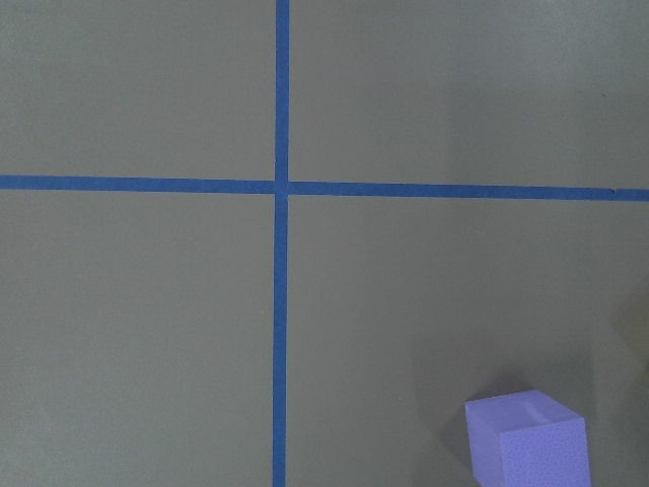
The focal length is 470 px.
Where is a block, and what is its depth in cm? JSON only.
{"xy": [528, 441], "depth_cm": 31.3}
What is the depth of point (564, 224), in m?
0.38
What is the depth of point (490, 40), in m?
0.37
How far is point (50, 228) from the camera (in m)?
0.34
